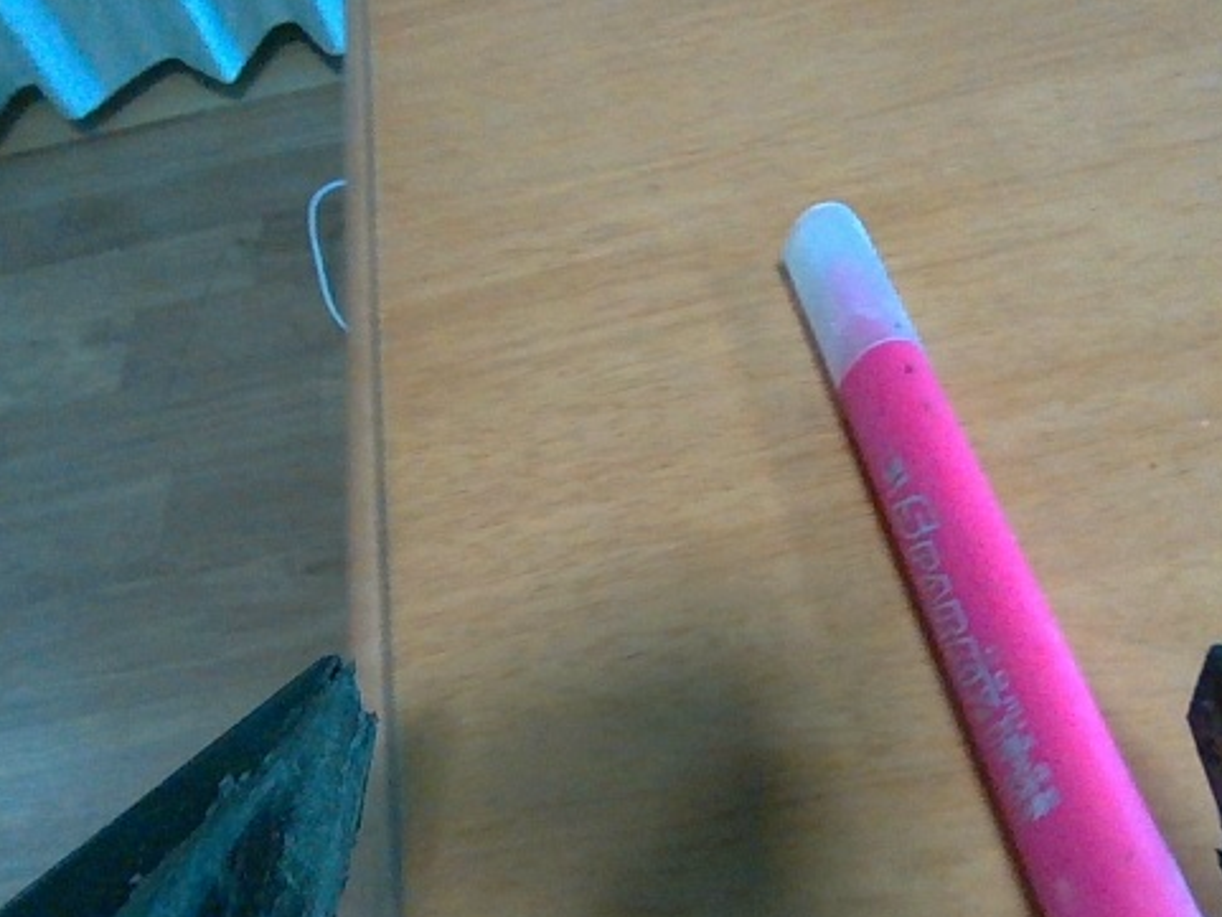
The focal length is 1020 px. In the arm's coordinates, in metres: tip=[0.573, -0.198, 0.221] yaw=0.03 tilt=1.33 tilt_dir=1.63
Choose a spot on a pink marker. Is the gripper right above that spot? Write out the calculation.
Pink marker: at (979, 621)
Where the gripper would land: (768, 896)
Offset right in the image: about 0.030 m
Offset up in the image: about 0.027 m
Image right, in the arm's axes = (cos(yaw), sin(yaw)) = (cos(0.03), sin(0.03)) = (1.000, 0.030)
Image up, in the arm's axes = (-sin(yaw), cos(yaw)) = (-0.030, 1.000)
Move = offset right * image right + offset up * image up = 0.030 * (1.000, 0.030) + 0.027 * (-0.030, 1.000) = (0.029, 0.028) m
Goal = tip + move = (0.573, -0.198) + (0.029, 0.028) = (0.602, -0.170) m
Length of the move = sqrt(0.029^2 + 0.028^2) = 0.040 m
Lined up (within 0.02 m)? 0.040 >= 0.02, so no
